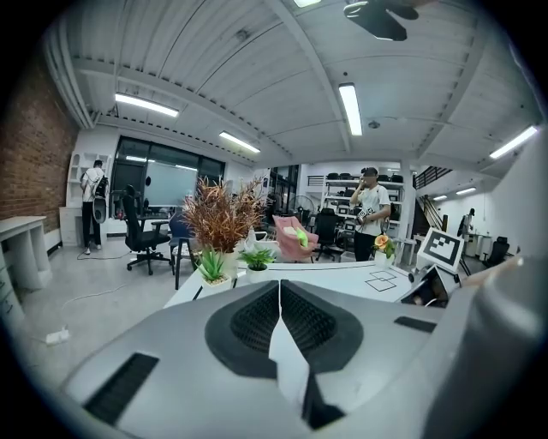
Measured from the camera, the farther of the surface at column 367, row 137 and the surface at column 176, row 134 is the surface at column 176, row 134.
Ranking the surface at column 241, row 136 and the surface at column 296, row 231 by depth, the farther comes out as the surface at column 241, row 136.
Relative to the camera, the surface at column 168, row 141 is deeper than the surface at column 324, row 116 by 65 cm.
